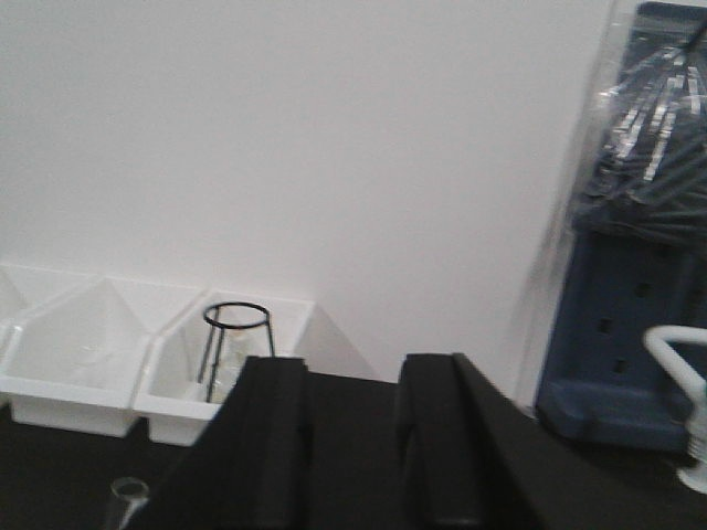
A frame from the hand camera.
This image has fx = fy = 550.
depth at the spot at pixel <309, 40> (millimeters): 710
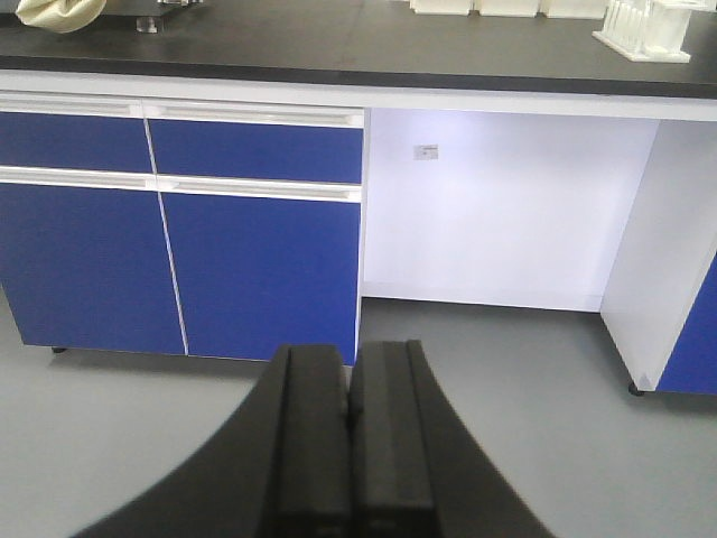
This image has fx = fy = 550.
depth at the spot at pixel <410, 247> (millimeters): 1471
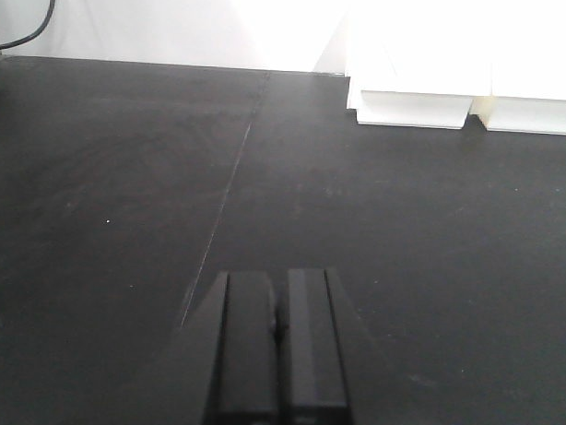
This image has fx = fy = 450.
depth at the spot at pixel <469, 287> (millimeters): 344
